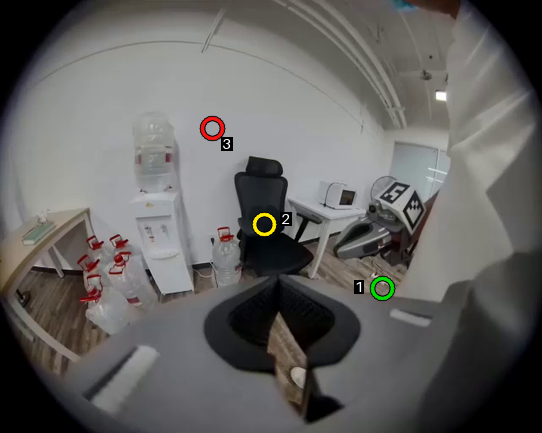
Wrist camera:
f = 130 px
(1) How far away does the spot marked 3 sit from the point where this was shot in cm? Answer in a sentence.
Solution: In this image, the depth of the spot marked 3 is roughly 84.6 cm.
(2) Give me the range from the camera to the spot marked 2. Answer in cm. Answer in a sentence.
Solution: The depth of the spot marked 2 is 117.4 cm.
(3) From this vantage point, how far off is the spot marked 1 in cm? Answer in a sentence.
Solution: The estimated depth of the spot marked 1 from the camera is 118.9 cm.
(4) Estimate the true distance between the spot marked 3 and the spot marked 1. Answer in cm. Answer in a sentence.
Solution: The spot marked 3 and the spot marked 1 are 248.5 cm apart.
